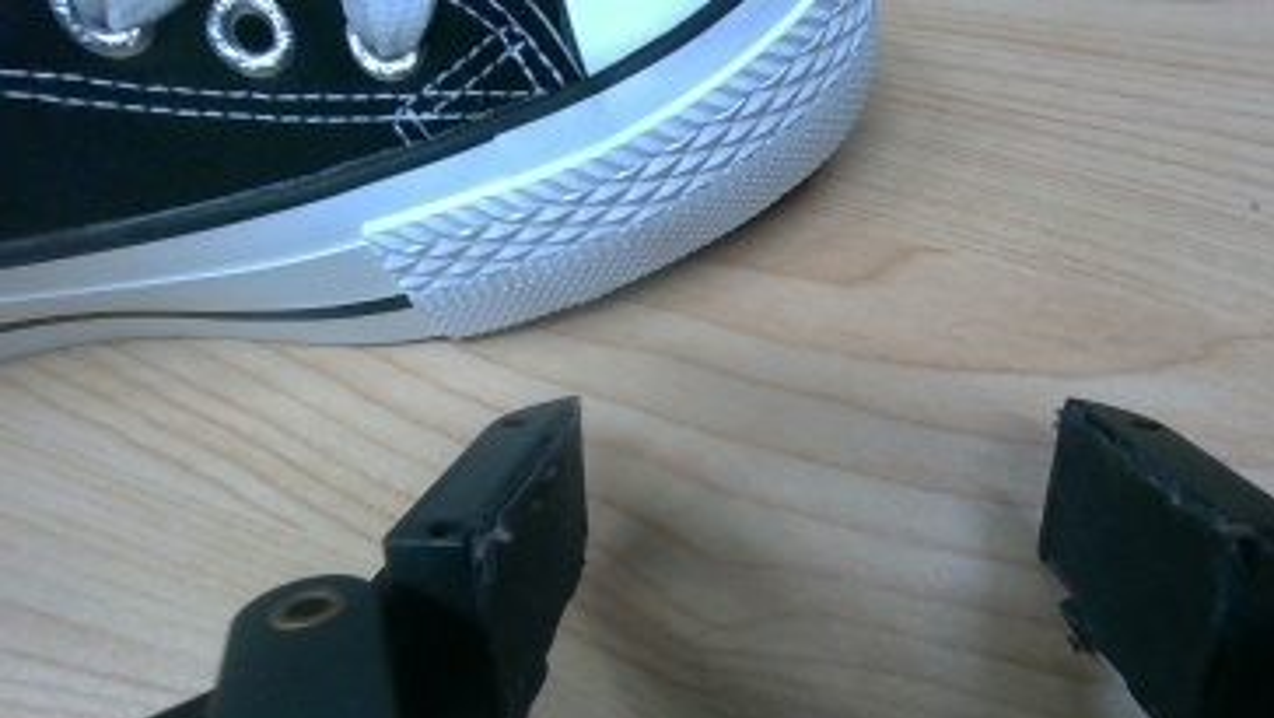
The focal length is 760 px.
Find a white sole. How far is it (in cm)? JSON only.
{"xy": [491, 236], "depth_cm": 11.0}
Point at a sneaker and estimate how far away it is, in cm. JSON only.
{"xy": [306, 169], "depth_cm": 10.6}
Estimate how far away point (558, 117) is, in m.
0.10
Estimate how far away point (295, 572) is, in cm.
11.3
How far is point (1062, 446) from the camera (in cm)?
8.7
